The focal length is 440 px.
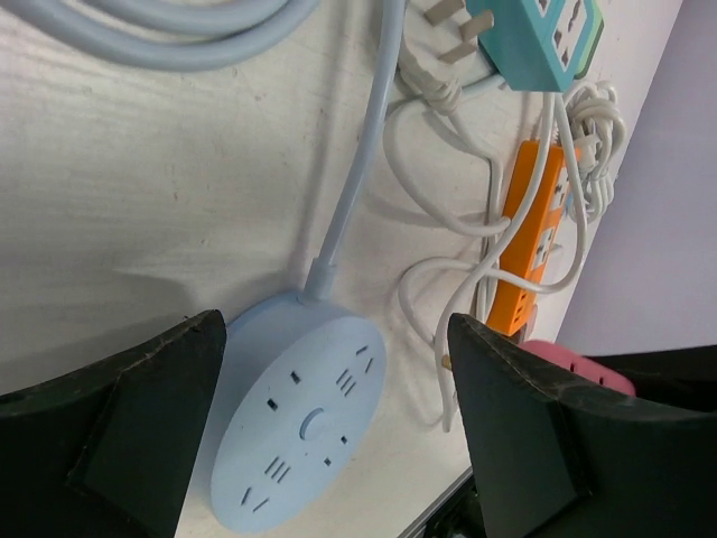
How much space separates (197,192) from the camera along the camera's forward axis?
140 millimetres

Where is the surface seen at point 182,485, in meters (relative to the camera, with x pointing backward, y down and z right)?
(-0.114, 0.056, -0.044)

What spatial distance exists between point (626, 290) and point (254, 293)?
70.3 cm

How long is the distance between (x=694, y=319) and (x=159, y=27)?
785mm

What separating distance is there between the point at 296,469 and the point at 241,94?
0.489ft

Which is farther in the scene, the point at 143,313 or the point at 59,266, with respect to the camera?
the point at 143,313

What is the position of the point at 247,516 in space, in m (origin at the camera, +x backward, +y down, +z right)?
(-0.172, 0.096, -0.041)

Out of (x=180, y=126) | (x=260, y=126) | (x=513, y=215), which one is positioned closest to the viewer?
(x=180, y=126)

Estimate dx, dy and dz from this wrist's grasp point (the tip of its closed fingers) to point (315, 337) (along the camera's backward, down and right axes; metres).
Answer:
(-0.016, 0.007, -0.008)

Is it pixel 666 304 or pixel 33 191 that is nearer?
pixel 33 191

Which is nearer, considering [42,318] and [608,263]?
[42,318]

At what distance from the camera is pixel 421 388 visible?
34.5 centimetres

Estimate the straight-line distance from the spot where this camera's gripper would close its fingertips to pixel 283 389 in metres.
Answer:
0.034

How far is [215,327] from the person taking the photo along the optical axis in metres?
0.141

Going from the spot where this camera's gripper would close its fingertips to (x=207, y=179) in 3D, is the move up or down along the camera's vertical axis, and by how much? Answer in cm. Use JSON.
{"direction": "up", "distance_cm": 4.7}

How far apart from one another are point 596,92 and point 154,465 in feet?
1.357

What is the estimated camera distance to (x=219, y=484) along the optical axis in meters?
0.153

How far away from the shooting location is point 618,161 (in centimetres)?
63.0

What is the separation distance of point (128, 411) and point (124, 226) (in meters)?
0.060

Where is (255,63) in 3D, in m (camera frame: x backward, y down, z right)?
(-0.140, -0.067, -0.030)

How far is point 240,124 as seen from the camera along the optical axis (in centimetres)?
14.3

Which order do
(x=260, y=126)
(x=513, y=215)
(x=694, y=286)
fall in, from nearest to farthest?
(x=260, y=126) → (x=513, y=215) → (x=694, y=286)

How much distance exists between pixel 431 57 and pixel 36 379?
17.0 cm

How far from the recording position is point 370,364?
205 millimetres

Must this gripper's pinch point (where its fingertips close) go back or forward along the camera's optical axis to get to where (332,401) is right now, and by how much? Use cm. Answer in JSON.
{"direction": "forward", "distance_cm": 4.1}

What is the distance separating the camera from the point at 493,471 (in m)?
0.101

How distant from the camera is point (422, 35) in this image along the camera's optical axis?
6.49 inches
